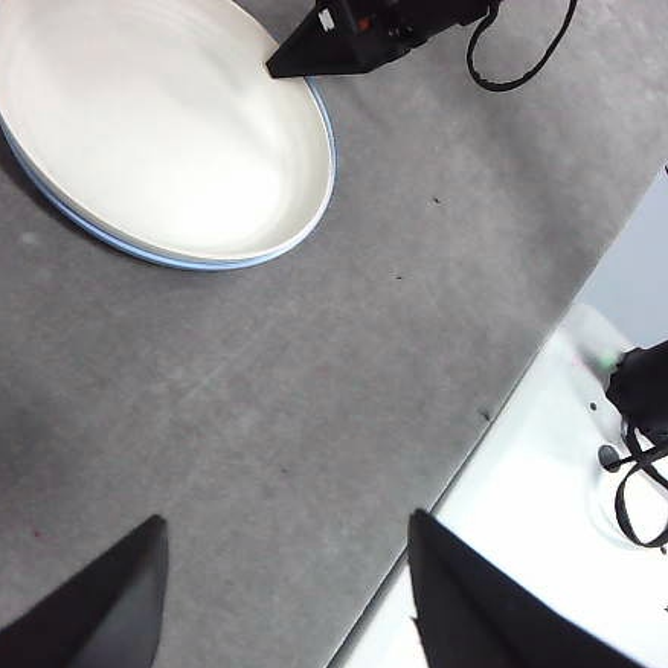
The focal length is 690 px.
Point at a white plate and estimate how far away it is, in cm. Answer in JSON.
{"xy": [156, 130], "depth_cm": 41.0}
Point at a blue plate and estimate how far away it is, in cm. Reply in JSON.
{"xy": [72, 214], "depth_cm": 35.6}
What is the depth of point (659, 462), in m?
0.505
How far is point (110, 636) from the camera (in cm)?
9.2
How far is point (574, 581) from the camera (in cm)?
43.2
